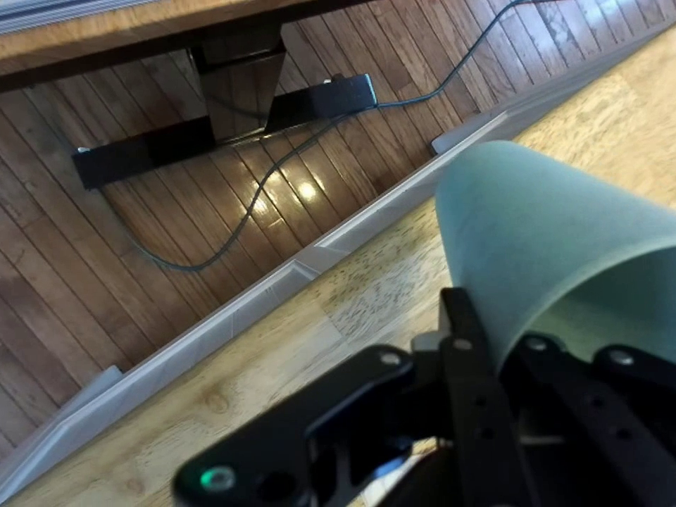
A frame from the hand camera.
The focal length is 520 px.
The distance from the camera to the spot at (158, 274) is 1.14 m.
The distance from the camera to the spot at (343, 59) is 1.19 m.
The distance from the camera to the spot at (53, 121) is 1.09 m.
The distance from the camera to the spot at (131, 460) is 0.32 m.
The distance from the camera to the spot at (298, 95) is 1.13 m.
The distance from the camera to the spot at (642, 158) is 0.38 m.
